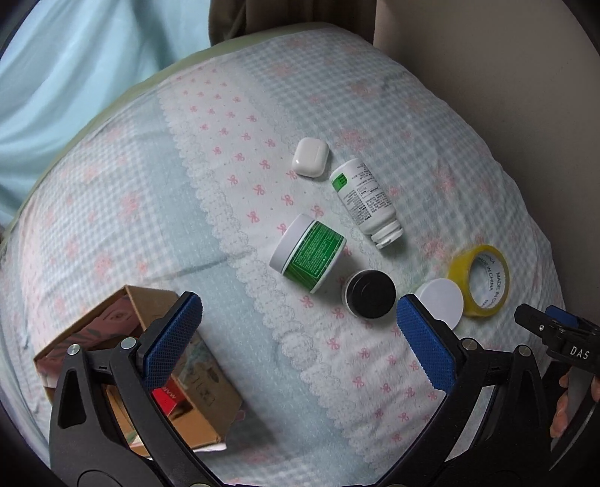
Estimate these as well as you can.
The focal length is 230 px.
**If the arm is centered on the black-lidded jar located at (369, 291) and needs to be centered on the yellow tape roll, does it move left or right in the camera view?**
right

**To crop away whatever lies beyond the yellow tape roll, on the side opposite the black-lidded jar located at (369, 291), which edge of the image would you trim, right or left?**
right

**If a waterline drawn on the image rose steadily from its bottom edge, which of the white bottle located at (365, 200) or the black-lidded jar located at (369, 291) would it reach first?**
the black-lidded jar

